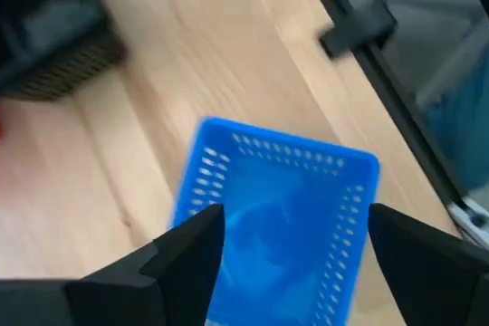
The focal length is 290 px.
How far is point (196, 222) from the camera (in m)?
0.09
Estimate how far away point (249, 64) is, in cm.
25.1
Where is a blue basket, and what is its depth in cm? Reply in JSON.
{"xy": [292, 184], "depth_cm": 23.6}
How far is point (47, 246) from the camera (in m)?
0.25
